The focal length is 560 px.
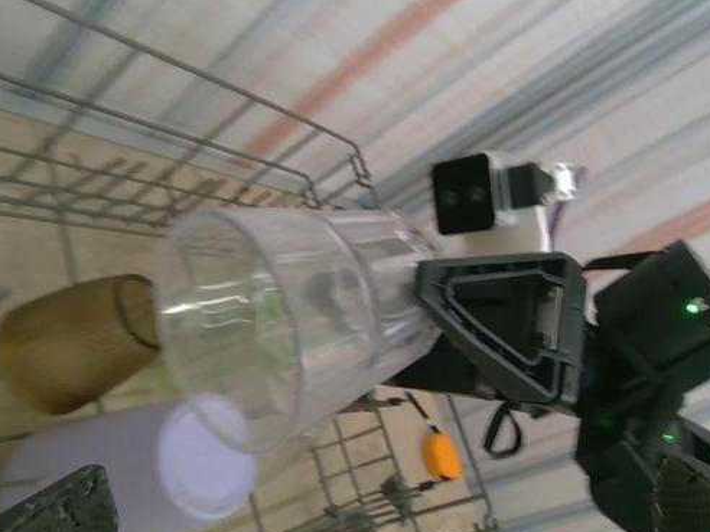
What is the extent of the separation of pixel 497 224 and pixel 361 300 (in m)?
0.13

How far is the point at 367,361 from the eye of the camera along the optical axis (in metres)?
0.19

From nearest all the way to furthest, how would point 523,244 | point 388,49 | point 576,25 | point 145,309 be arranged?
point 523,244
point 145,309
point 388,49
point 576,25

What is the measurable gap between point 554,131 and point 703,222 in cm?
24.1

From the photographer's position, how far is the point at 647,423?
30.5cm

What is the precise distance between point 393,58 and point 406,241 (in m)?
0.50

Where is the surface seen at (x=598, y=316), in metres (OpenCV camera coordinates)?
(0.144, 0.030, 0.326)

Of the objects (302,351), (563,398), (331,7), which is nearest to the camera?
(302,351)

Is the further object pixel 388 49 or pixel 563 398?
pixel 388 49

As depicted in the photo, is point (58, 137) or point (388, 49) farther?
point (388, 49)

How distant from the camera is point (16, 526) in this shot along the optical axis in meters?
0.07

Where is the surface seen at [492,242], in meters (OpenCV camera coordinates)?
(0.073, -0.012, 0.295)

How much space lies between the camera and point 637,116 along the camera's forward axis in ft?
2.51

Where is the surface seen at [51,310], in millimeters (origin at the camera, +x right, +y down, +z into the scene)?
(-170, 25, 319)

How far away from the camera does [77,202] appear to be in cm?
49.4

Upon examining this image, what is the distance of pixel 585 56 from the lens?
773 millimetres

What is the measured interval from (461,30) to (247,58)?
0.25m

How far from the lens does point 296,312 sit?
0.529 ft

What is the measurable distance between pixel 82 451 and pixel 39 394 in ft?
0.20

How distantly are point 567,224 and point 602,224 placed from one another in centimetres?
4.8

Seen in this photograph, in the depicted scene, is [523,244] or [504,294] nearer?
[504,294]

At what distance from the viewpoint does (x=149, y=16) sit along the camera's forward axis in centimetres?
50.2

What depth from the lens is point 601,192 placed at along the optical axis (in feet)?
2.57
